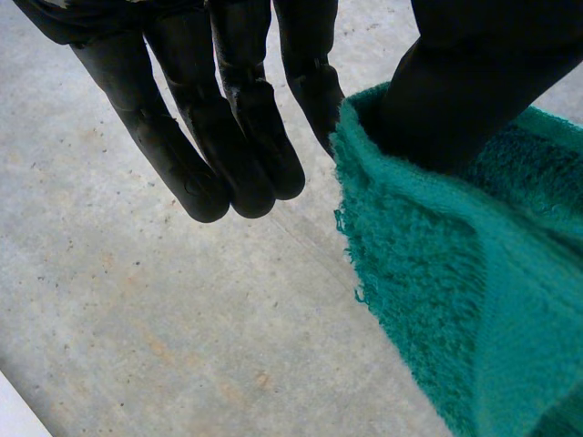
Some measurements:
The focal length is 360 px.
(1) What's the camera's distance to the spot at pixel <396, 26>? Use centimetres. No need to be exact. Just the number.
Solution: 94
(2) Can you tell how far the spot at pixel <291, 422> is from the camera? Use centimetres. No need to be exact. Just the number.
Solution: 65
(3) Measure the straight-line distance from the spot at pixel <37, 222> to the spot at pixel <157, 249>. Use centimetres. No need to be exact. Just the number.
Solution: 25
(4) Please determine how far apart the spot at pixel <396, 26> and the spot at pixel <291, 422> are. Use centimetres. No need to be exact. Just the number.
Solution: 97
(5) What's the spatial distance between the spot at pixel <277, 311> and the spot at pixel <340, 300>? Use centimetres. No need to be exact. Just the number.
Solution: 13
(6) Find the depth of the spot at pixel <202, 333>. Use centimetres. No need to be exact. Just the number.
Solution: 69
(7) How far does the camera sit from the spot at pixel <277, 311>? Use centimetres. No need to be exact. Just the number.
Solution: 71
